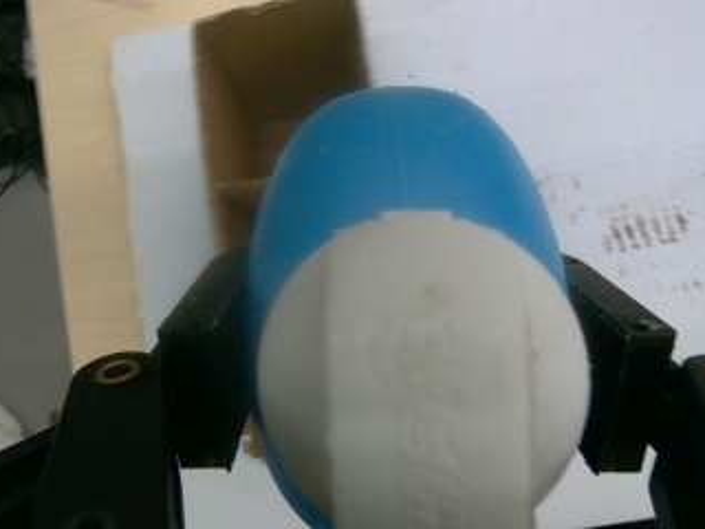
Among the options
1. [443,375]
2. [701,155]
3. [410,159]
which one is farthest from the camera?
[701,155]

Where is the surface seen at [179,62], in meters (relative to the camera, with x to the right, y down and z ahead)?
(-0.163, -0.190, 0.446)

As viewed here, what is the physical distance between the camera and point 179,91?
0.444m

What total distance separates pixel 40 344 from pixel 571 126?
1.200 metres

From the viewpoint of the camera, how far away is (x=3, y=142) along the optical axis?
1.124m

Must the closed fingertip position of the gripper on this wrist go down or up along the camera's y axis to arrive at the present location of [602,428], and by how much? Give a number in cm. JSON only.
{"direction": "down", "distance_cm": 2.0}

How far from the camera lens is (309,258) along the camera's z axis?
0.232 ft

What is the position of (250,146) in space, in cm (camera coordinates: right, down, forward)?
(-8.6, -9.9, 40.0)

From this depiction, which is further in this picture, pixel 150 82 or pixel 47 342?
pixel 47 342

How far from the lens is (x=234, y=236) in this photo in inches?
11.03

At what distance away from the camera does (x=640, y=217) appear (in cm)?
41.4

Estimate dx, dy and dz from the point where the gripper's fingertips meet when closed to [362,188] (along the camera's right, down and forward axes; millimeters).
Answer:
(-7, -19, -39)

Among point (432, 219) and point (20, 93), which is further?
point (20, 93)

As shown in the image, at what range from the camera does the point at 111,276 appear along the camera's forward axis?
0.447 m

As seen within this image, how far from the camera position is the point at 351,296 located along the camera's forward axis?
6.3 centimetres

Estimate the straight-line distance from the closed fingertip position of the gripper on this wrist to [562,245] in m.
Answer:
0.350

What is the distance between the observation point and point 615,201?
1.366ft

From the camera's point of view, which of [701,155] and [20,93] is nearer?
[701,155]

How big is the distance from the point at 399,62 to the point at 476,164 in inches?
15.41

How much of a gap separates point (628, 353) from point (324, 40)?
0.951ft

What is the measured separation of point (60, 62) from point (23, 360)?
3.013ft

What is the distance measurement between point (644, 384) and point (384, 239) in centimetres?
4.8

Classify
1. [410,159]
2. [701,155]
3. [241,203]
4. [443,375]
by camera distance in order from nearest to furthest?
[443,375]
[410,159]
[241,203]
[701,155]

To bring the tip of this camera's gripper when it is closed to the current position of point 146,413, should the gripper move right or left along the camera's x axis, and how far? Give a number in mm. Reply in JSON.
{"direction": "left", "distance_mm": 36}

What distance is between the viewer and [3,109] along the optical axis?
1.123 m

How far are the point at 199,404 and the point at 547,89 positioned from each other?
17.30 inches

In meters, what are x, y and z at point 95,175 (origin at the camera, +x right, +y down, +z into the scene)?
(-0.247, -0.086, 0.455)
